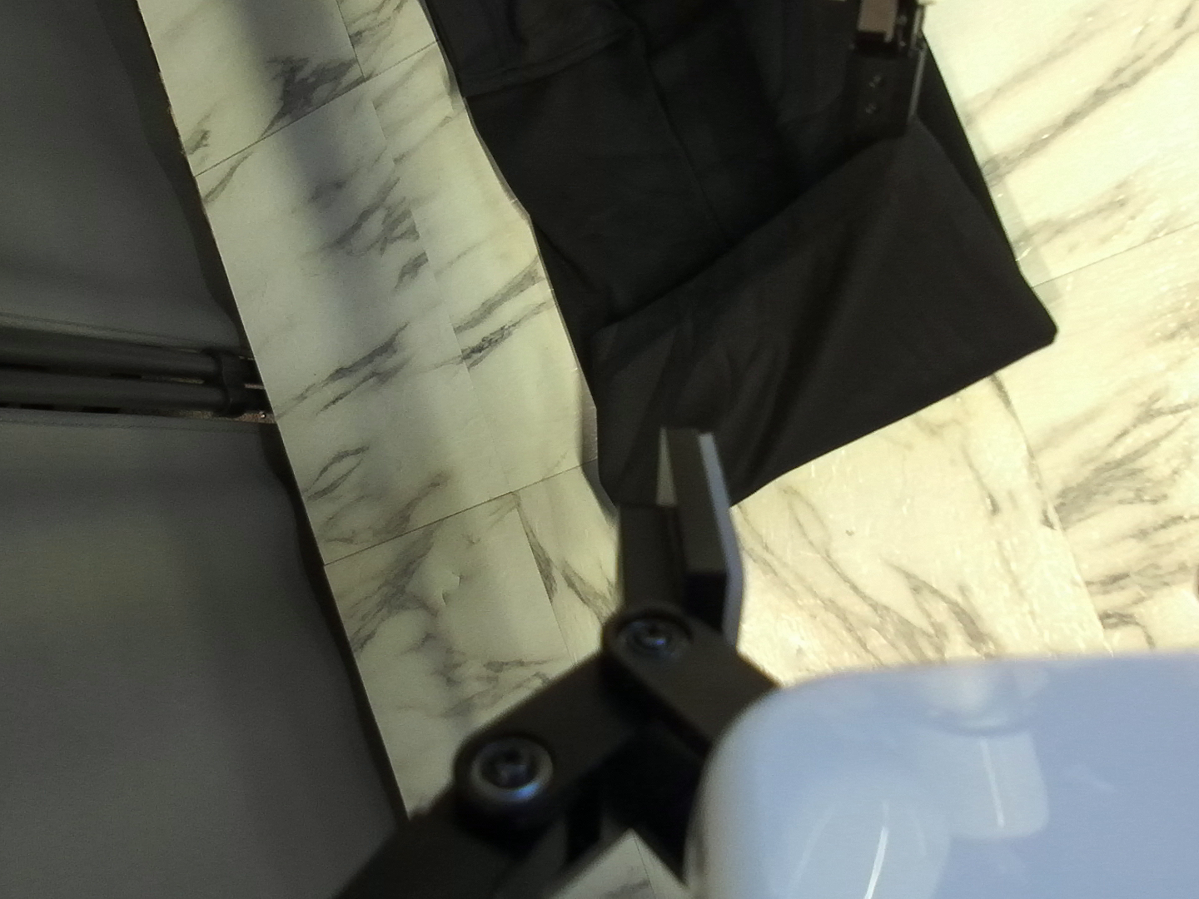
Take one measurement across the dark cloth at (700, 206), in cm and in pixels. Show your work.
True size ≈ 25.7 cm
Edge pixels: (545, 264), (954, 113)
Size in pixels = √((954 − 545)² + (264 − 113)²) = 436 px
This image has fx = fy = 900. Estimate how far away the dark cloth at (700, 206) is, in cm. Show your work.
Distance from the camera = focal length × true size ÷ size in pixels = 900 × 25.7 ÷ 436 = 53.1 cm
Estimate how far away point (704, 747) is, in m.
0.088
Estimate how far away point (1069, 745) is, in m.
0.070
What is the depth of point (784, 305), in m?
0.529
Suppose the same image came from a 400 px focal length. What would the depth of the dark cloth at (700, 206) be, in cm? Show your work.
Distance from the camera = focal length × true size ÷ size in pixels = 400 × 25.7 ÷ 436 = 23.6 cm
